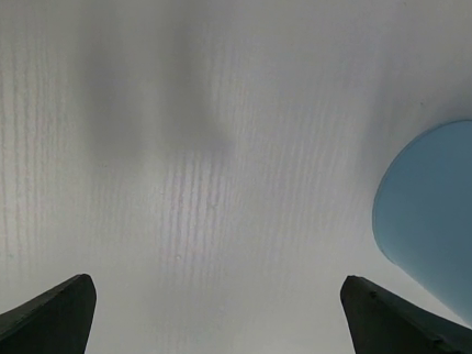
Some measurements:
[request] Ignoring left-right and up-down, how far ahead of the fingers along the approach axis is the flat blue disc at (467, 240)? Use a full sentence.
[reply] To be level with the flat blue disc at (467, 240), the gripper must still advance 49 millimeters.
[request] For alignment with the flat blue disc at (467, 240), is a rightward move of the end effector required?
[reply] yep
